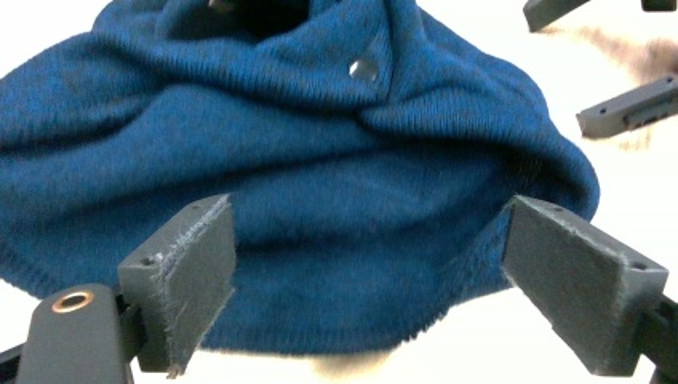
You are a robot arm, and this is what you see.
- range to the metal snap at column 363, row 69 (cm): 13
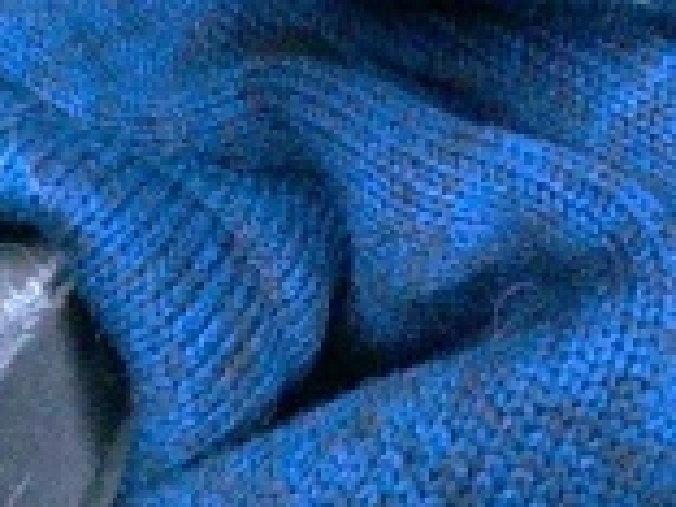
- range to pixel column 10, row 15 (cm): 9
